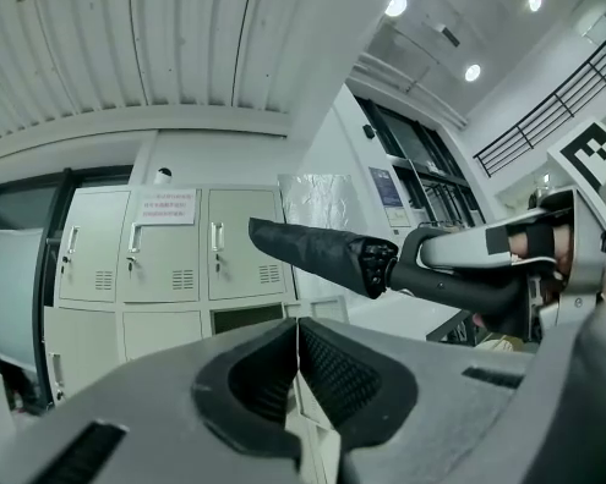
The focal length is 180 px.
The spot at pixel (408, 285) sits 15 cm from the camera.
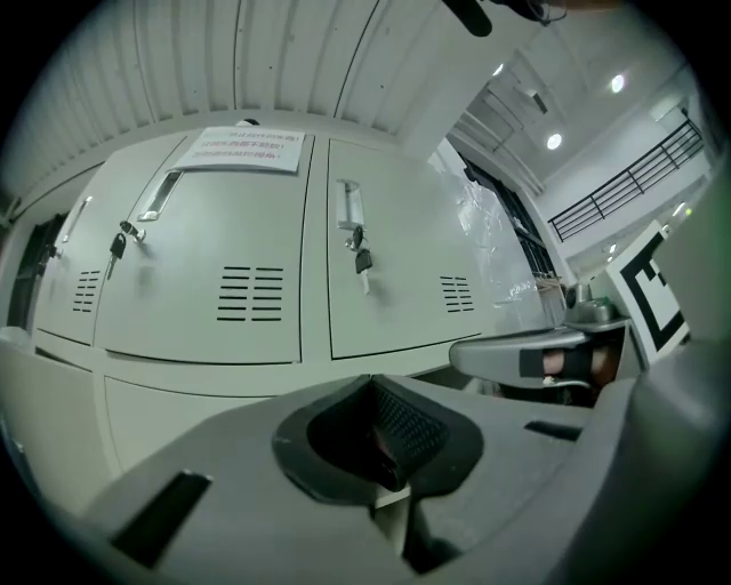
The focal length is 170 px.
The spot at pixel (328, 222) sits 22 cm from the camera.
